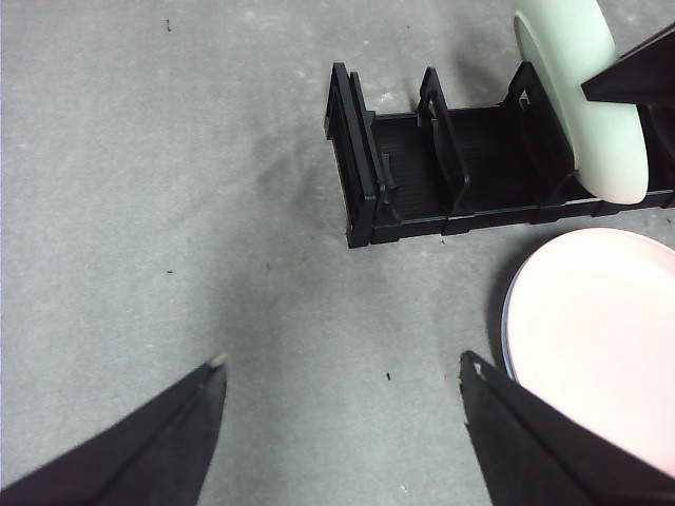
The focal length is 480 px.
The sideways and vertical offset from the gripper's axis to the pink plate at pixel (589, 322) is 193mm right and 115mm down.
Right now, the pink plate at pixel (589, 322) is 326mm from the gripper tips.
